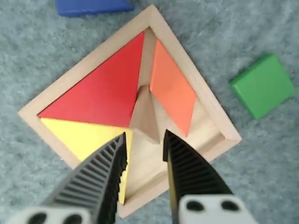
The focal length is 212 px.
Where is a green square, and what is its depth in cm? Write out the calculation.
Location: (264, 84)
Opposite edges: (250, 67), (277, 105)
Size in the image = sqrt((277 - 250)^2 + (105 - 67)^2) = 47 px
Real size ≈ 3.5 cm
Depth = focal length * real size / size in the image = 212 * 3.5 / 47 = 15.8 cm
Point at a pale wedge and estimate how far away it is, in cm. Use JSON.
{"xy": [144, 114], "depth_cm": 14.1}
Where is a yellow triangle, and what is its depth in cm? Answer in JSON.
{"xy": [84, 137], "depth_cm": 15.6}
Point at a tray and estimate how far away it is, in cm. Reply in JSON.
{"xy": [201, 89], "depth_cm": 15.3}
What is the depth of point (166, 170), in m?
0.173
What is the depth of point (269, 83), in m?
0.150
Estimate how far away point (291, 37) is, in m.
0.149
